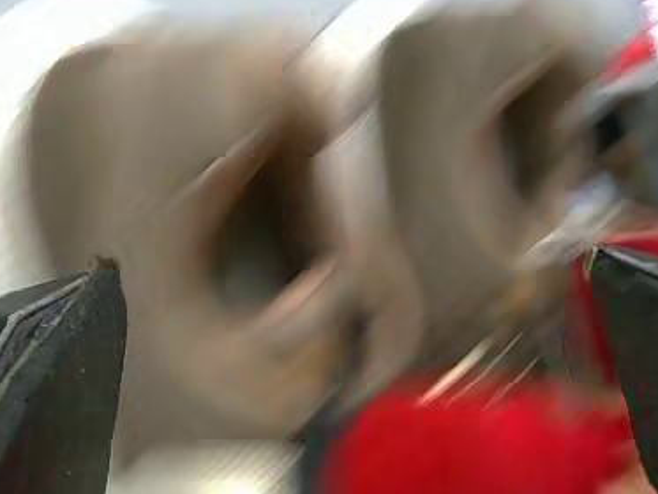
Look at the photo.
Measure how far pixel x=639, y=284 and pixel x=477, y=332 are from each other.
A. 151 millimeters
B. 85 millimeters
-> A
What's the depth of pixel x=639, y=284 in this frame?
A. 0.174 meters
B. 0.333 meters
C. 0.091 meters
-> C
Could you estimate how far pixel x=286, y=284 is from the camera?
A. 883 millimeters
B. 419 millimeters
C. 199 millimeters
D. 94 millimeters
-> C
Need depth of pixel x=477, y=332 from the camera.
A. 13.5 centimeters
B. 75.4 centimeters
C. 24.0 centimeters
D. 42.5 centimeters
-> C
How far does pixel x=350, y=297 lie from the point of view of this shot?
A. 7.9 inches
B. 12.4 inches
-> A
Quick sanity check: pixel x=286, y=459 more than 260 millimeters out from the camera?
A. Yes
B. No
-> B
